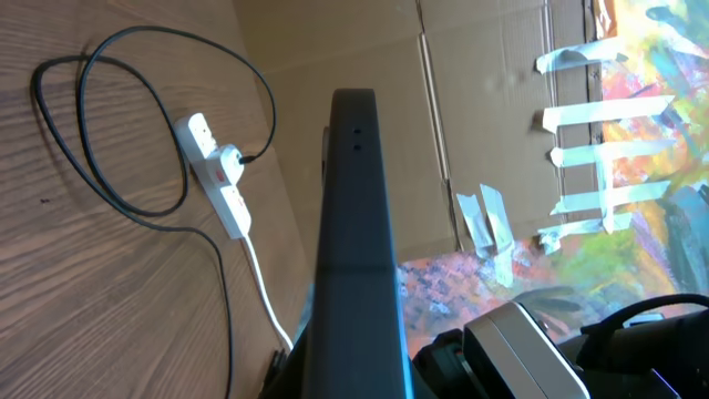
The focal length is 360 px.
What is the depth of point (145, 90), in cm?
44.3
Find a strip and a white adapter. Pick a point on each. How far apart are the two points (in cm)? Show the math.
Strip: at (624, 109), depth ≈ 94.8 cm
White adapter: at (217, 167), depth ≈ 50.8 cm
Gap across the image ≈ 93.2 cm
Depth gap = 94.8 - 50.8 = 44.0 cm
Straight-line distance = √(gap across the image² + depth gap²) = √(93.2² + 44.0²) = 103.1 cm
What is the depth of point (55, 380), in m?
0.260
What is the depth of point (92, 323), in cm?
30.1
